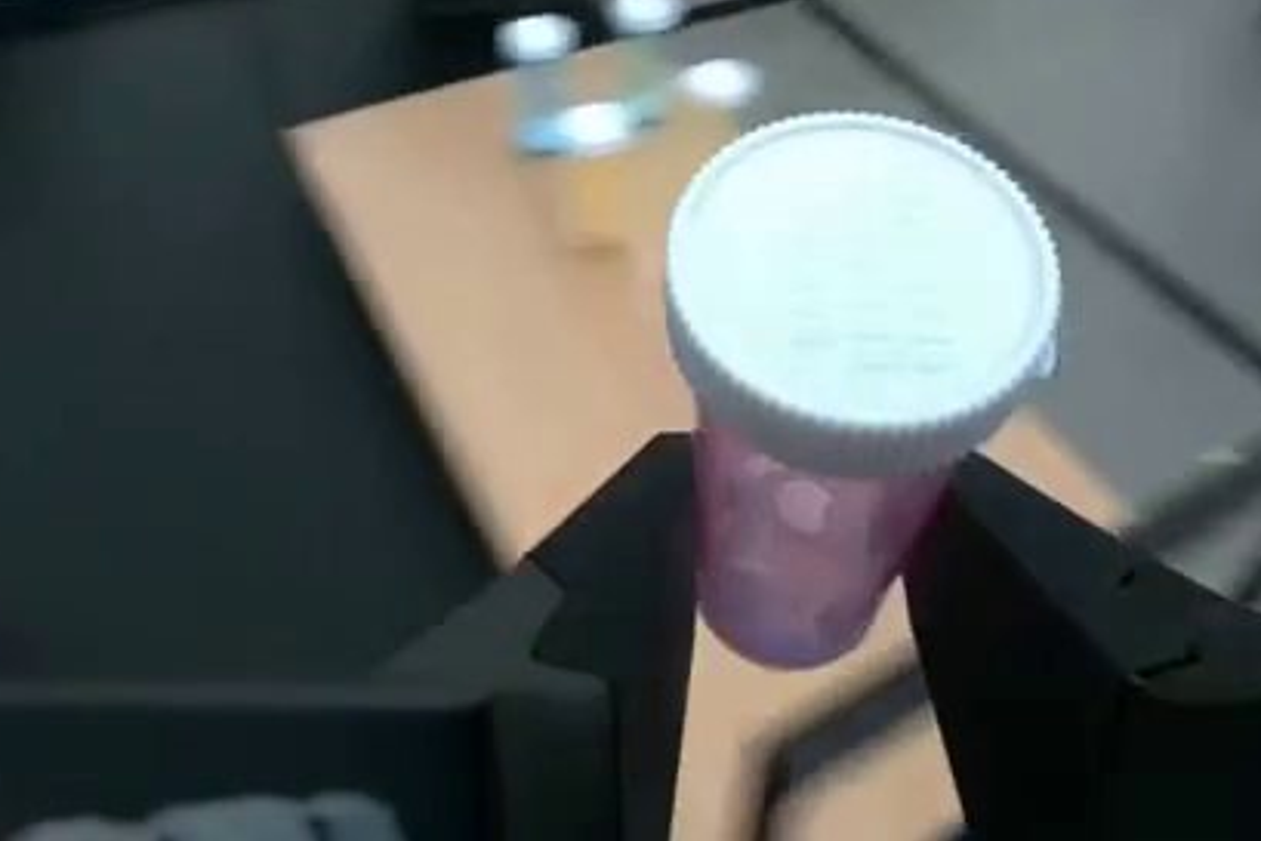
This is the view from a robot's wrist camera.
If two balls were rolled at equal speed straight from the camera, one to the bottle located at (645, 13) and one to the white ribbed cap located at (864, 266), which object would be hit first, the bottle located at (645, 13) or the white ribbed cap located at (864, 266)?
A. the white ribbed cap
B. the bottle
A
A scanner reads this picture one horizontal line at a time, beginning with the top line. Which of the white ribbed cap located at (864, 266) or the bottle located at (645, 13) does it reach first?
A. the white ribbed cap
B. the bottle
B
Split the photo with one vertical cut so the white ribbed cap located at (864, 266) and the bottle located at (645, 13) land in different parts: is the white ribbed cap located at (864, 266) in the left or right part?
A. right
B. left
A
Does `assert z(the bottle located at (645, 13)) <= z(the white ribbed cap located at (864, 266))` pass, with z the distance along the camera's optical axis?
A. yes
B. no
B
